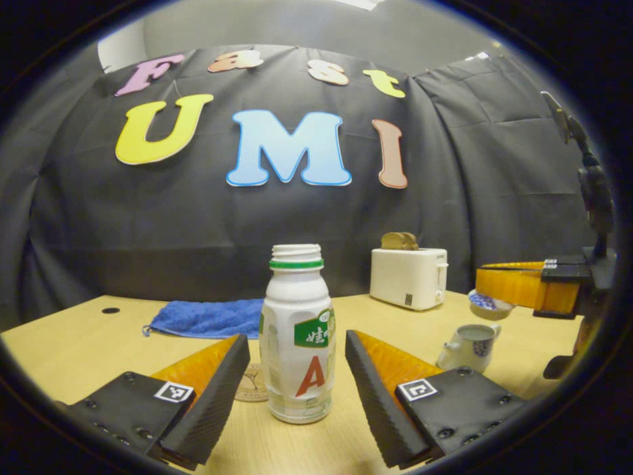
From the spot at pixel <358, 131>, how far is the coaster seen at <252, 388>?
(A) 886 millimeters
(B) 458 millimeters
A
From the spot at pixel <412, 339>, how far is the bottle seen at <297, 337>?
(A) 214 millimeters
(B) 321 millimeters
B
From the spot at pixel <451, 293>, how far is the spot at pixel <433, 327>?
(A) 167 millimeters
(B) 331 millimeters
(C) 235 millimeters
B
From the spot at pixel <305, 258>, how far is the spot at pixel <122, 179>?
(A) 257 millimeters
(B) 713 millimeters
(C) 361 millimeters
(D) 507 millimeters
B
